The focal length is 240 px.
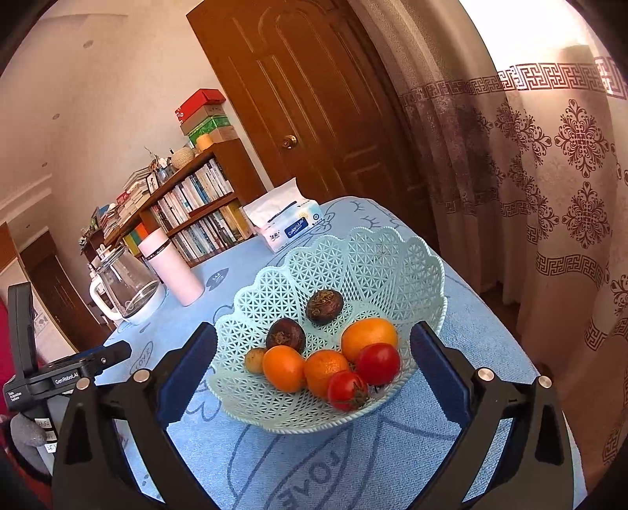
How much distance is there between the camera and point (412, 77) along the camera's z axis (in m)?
0.56

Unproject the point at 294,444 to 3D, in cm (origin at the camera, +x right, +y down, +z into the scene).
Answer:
(-1.3, 14.1, 14.0)

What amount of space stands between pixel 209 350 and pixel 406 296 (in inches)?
6.57

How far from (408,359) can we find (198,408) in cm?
22.3

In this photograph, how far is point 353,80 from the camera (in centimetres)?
91.0

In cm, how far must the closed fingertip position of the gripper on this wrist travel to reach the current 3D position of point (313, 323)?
11.5

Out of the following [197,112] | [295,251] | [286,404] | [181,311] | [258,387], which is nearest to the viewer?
[286,404]

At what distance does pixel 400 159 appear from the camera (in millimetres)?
1066

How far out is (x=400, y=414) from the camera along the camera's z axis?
13.0 centimetres

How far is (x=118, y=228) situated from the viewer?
145.3cm

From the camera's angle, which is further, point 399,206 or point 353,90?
point 399,206

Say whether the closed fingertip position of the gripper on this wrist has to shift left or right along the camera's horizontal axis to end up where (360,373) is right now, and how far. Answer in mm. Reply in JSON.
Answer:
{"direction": "right", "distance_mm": 30}

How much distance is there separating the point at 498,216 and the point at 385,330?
31.11 inches

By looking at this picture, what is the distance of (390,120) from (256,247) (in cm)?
91.8

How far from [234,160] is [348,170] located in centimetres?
58.0

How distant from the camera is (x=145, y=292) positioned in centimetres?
50.1

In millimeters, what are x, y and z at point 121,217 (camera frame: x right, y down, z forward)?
(-1439, -296, 1396)

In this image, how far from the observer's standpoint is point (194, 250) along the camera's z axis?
1.46 m

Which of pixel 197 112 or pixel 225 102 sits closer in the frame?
pixel 197 112

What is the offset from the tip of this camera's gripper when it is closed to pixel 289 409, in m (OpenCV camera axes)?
(-0.018, 0.078, 0.026)

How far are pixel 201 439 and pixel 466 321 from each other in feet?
0.87

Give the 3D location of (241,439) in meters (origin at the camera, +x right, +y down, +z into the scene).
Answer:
(-0.060, 0.158, 0.157)

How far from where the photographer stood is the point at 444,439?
0.10 meters

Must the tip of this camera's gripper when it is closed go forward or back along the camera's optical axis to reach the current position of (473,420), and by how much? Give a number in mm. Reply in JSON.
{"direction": "back", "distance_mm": 85}

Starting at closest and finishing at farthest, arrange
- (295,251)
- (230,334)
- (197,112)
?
(230,334)
(295,251)
(197,112)

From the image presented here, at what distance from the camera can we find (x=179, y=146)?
1.21 metres
